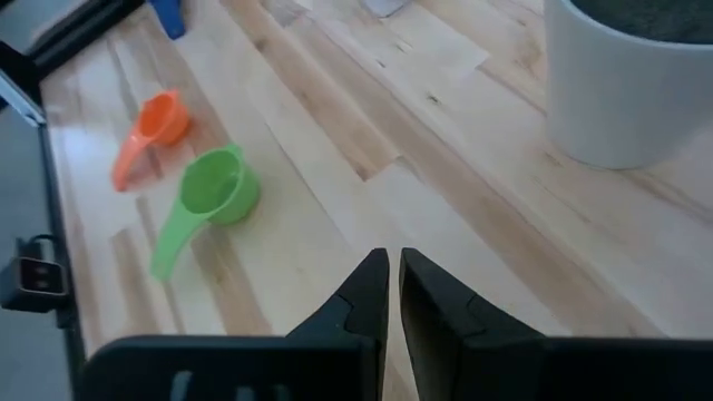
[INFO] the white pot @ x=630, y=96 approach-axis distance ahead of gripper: 0.10 metres
